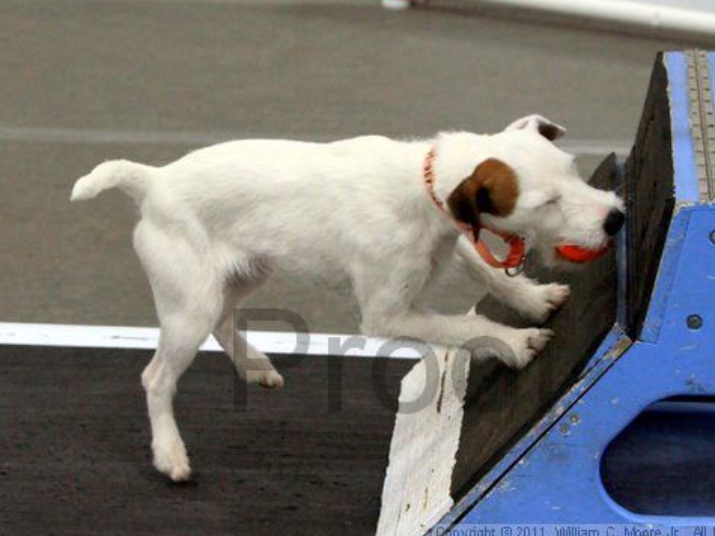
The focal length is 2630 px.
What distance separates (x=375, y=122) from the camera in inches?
365

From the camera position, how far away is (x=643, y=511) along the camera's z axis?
15.7 feet

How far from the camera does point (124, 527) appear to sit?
5.14 m

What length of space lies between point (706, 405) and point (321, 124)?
12.9ft

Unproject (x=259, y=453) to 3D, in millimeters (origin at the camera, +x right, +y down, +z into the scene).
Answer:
(-210, 398, 5633)

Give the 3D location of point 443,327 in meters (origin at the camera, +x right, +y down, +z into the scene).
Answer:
(0.16, 0.11, 4.86)

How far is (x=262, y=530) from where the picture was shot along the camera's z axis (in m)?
5.11

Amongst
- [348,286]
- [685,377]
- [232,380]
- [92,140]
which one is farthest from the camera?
[92,140]

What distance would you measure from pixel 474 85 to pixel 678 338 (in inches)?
229

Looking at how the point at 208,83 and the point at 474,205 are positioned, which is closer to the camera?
the point at 474,205

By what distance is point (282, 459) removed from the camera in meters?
5.59

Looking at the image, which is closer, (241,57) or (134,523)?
(134,523)

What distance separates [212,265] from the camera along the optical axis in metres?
5.08

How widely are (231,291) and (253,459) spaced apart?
0.38 metres

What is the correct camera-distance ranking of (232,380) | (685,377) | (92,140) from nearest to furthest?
(685,377) → (232,380) → (92,140)

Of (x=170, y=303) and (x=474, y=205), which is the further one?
(x=170, y=303)

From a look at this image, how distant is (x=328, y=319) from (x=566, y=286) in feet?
5.89

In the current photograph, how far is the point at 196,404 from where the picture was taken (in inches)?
236

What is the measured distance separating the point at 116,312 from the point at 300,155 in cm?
207

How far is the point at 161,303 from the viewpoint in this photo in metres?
5.16

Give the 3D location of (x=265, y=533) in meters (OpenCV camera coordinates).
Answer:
(-0.18, 0.51, 5.09)

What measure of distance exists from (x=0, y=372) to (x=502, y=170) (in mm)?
2288

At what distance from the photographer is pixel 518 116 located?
9226mm
